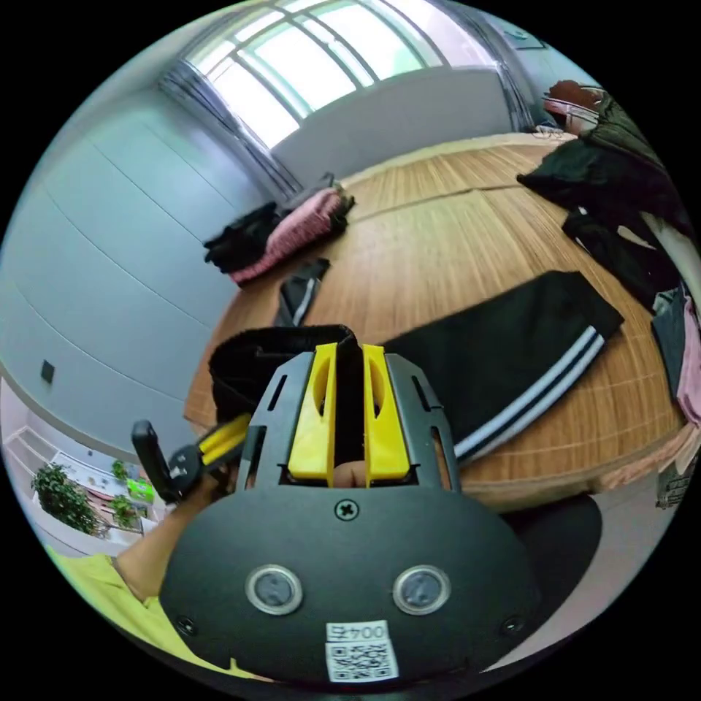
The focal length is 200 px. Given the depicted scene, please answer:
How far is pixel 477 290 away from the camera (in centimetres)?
32.0

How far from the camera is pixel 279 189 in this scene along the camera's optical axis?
171.7cm

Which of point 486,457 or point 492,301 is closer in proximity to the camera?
point 486,457

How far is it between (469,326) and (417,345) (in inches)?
3.49

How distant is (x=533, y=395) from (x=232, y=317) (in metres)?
0.997

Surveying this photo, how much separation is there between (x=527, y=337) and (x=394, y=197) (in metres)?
0.723

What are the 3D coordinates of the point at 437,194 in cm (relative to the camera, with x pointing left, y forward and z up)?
(-29.0, 52.9, 55.1)

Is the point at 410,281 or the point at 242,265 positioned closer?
the point at 410,281

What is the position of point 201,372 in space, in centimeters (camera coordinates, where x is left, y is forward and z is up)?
(62.9, 72.7, -6.4)

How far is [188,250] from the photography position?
1.089 metres

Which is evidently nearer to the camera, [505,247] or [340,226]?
[505,247]

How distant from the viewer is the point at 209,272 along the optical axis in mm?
1246

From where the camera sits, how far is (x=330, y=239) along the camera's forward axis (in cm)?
68.6

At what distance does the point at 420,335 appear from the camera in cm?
32.3

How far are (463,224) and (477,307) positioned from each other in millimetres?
292

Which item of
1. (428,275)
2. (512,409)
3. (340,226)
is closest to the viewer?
(512,409)

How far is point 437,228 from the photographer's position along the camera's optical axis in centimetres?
44.7

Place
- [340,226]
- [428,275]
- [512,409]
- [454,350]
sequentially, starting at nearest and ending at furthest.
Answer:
[512,409] → [454,350] → [428,275] → [340,226]

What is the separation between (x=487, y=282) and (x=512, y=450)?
0.939ft

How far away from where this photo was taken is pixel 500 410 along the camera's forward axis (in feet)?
0.690

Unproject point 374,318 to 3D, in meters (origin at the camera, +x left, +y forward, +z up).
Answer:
(-0.046, 0.409, 0.080)

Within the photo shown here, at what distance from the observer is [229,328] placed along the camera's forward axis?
0.767 metres

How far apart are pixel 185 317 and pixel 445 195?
5.121 feet
